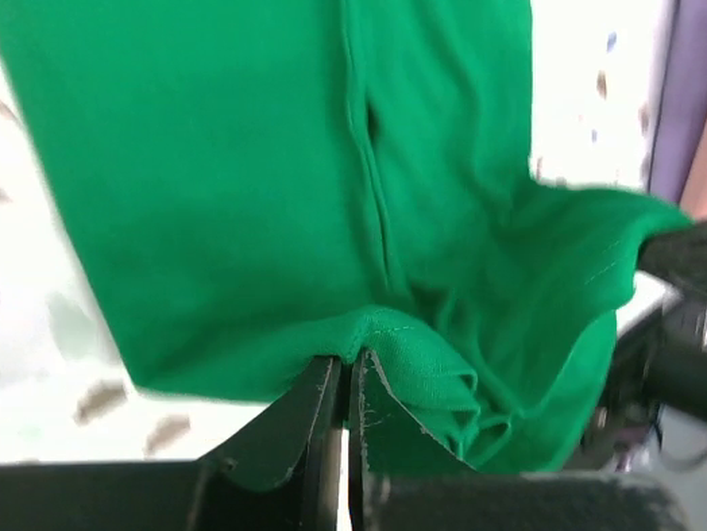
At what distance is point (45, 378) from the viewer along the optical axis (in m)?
0.178

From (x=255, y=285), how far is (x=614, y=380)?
320mm

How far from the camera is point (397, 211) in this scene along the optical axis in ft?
0.783

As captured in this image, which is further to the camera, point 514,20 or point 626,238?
point 514,20

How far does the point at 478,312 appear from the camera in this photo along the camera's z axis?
233 millimetres

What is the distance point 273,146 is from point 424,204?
0.077 metres

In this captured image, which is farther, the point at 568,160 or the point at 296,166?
the point at 568,160

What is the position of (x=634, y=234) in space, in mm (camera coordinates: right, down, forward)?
(106, -12, 192)

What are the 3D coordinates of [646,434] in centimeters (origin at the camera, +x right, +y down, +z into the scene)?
(26.9, 15.5, 46.6)

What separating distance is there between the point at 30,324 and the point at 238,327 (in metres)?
0.068

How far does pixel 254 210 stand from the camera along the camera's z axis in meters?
0.205

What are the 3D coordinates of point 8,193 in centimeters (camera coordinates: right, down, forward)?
(-10.3, -2.1, 16.0)

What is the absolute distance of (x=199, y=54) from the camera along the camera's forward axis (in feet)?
0.588

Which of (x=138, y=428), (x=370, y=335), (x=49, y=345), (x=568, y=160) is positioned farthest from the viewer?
(x=568, y=160)

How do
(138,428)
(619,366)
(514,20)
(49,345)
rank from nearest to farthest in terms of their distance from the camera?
(49,345), (138,428), (514,20), (619,366)

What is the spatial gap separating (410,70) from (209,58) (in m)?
0.086

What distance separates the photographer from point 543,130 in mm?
297

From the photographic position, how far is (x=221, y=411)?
220 millimetres

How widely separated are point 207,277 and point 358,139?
0.269 ft

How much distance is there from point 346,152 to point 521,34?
0.347 feet

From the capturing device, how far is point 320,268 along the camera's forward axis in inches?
8.90

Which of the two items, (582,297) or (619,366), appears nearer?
(582,297)

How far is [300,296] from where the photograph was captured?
221 millimetres
